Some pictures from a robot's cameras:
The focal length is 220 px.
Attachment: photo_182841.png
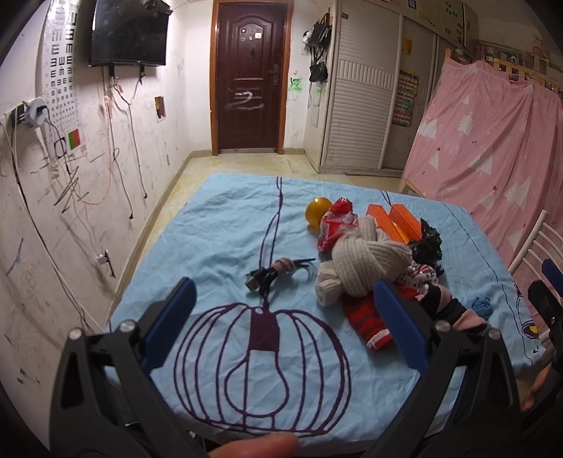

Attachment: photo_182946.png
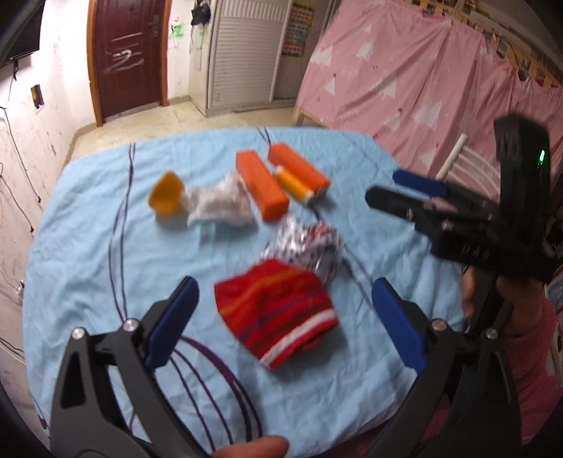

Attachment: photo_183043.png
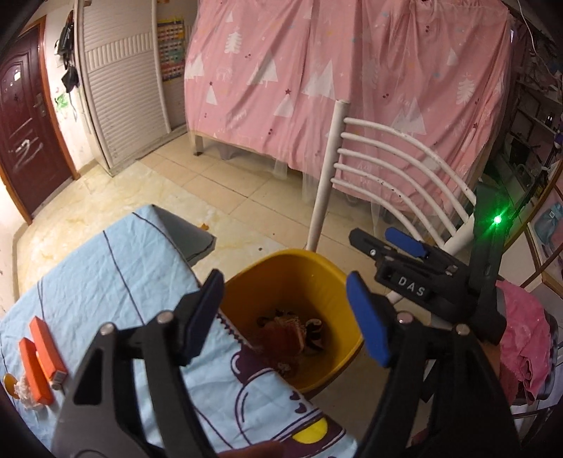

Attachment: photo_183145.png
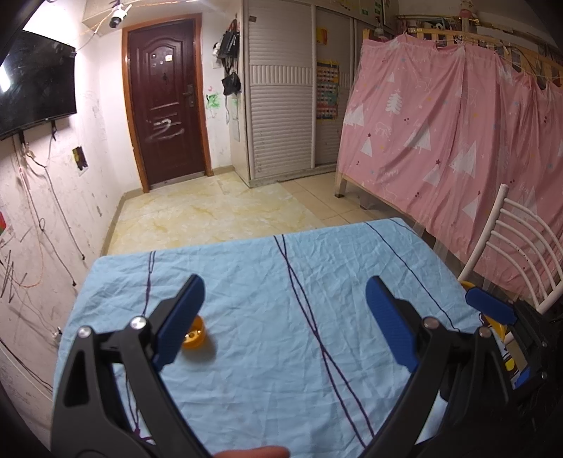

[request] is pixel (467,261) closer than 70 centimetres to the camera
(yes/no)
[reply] No.
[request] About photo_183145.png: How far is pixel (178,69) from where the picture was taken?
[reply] 169.3 centimetres.
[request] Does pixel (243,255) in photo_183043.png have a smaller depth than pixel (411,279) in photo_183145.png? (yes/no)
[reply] No.
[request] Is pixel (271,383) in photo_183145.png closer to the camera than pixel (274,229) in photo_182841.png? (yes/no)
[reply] Yes.
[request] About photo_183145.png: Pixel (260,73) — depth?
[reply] 159.9 centimetres.
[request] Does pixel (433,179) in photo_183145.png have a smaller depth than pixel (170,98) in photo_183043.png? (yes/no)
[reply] Yes.
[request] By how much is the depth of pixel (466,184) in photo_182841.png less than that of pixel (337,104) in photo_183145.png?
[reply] 104.0 centimetres.
